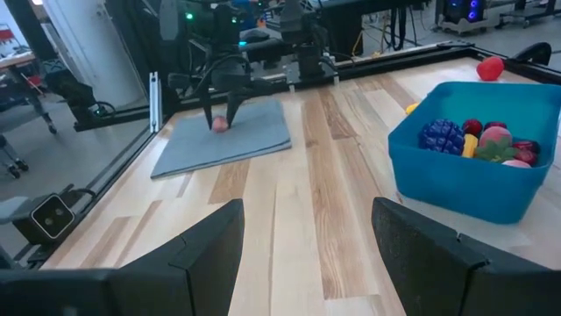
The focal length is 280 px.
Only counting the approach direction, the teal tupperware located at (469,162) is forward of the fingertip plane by 12.4 centimeters.
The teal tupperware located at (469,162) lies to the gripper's right.
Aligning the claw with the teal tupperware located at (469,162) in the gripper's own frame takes 14.7 centimeters to the right and 3.0 centimeters down.
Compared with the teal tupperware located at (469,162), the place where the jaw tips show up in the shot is lower.
